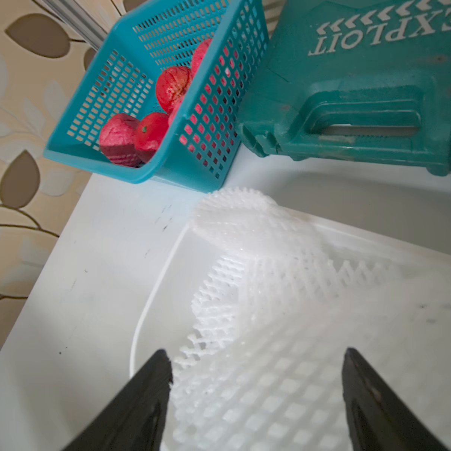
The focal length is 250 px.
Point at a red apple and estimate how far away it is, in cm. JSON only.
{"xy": [174, 80], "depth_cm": 34.4}
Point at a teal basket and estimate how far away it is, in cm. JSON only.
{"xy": [153, 40], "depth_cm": 43.3}
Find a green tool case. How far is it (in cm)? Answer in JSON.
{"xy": [442, 85], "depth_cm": 15.6}
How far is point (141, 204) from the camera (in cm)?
39.1
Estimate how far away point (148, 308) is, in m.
0.212
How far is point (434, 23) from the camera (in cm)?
17.2
